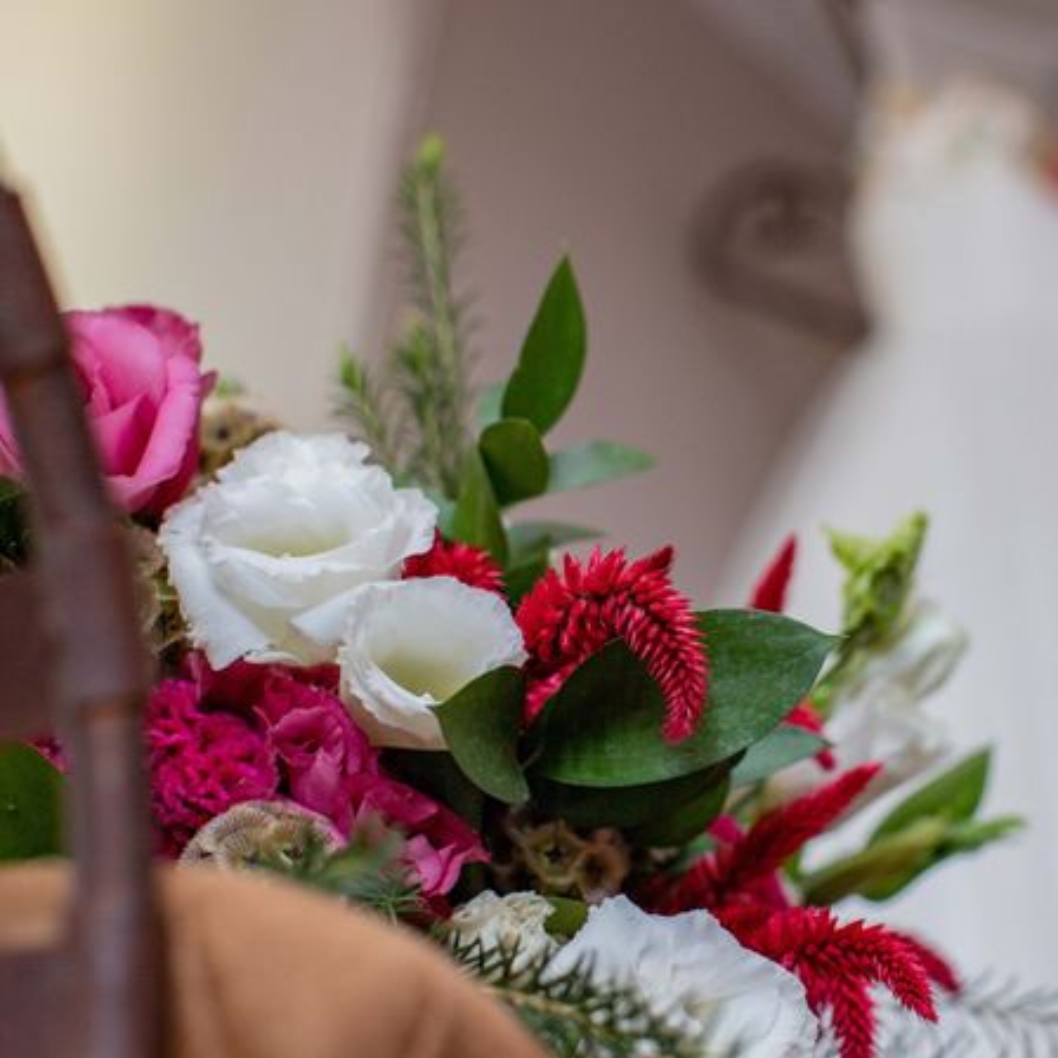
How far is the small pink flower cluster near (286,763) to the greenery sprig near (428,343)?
roughly 18.2 centimetres
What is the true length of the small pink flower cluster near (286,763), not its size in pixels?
roughly 8.6 centimetres
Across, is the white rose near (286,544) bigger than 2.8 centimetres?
yep
